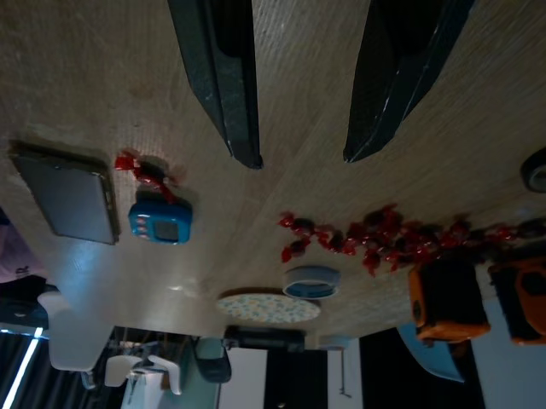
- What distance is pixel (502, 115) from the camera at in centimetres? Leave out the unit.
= 22.3
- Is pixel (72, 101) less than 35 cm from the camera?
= yes
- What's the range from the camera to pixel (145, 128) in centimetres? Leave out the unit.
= 25.3
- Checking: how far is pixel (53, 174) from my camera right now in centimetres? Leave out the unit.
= 29.7
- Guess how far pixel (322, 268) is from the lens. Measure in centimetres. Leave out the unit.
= 46.5
